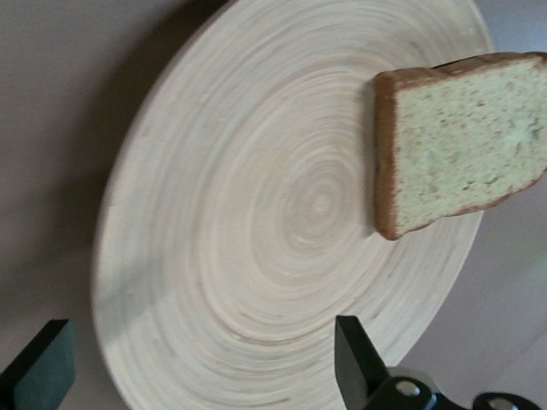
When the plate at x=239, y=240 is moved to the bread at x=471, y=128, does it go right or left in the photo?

right

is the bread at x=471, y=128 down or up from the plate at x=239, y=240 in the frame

up

